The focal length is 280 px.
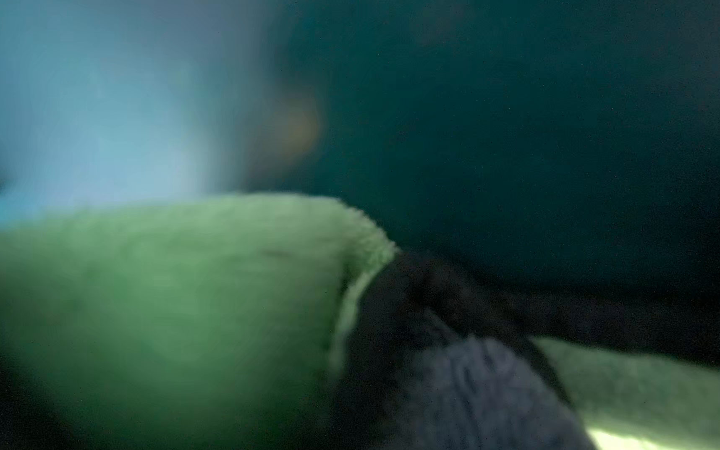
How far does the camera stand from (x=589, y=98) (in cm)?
4.8

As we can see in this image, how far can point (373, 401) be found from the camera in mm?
74

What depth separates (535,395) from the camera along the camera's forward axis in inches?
2.78

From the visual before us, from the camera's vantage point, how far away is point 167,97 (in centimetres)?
7.5

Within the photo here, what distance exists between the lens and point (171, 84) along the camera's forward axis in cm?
7.3

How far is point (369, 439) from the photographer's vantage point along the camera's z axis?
7.1 centimetres

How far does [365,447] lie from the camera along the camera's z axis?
0.070 metres

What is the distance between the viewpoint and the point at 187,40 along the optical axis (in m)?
0.065

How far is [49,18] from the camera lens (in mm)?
75
